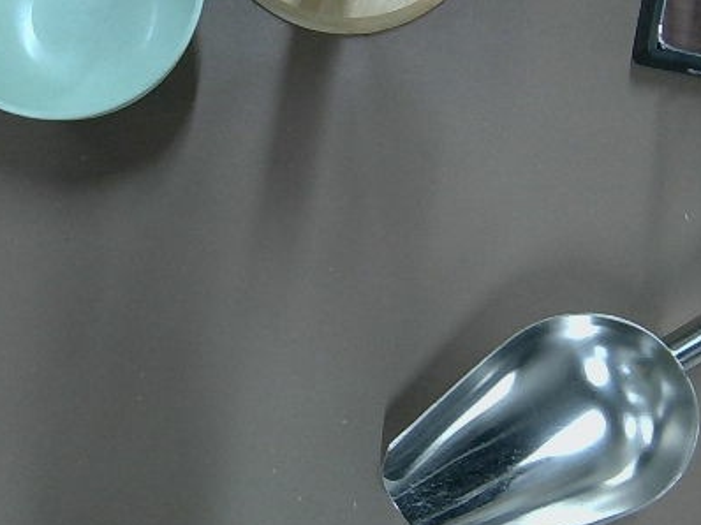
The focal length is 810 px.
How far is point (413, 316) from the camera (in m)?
0.41
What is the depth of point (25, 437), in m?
0.41
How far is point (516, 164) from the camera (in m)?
0.42
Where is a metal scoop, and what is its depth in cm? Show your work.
Location: (569, 428)
Endpoints: (584, 313), (651, 501)
Size in pixels = √((651 - 584)² + (501 - 313)²) = 200 px
Actual size ≈ 9.0 cm
Distance from the camera = focal length · actual size / size in pixels = 810 · 9.0 / 200 = 36.5 cm
